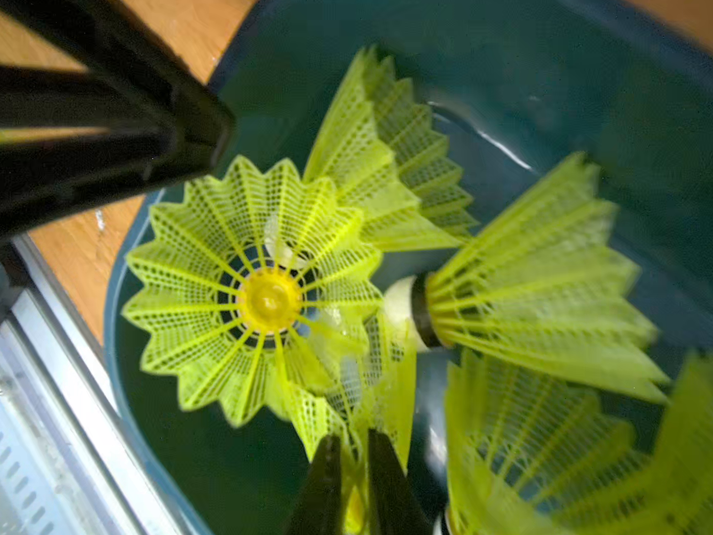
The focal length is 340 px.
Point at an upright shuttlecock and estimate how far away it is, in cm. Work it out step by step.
Location: (268, 299)
Edges: (148, 342), (359, 237)
Size in pixels = √((359 - 148)² + (342 - 237)²) = 236 px
True size ≈ 7.5 cm
Depth = focal length × true size / size in pixels = 340 × 7.5 / 236 = 10.8 cm
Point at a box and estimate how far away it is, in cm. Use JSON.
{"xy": [644, 34], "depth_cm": 6.1}
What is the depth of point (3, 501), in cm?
23.4
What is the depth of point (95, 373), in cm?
20.6
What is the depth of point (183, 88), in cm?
6.3
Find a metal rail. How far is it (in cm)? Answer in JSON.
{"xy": [24, 379], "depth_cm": 22.4}
